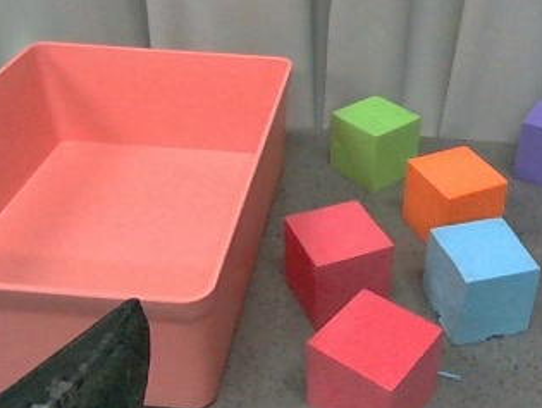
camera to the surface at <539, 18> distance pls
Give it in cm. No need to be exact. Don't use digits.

Sixty-one centimetres.

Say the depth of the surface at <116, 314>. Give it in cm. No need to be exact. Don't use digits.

Ten centimetres.

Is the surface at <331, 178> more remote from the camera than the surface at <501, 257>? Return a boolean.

True

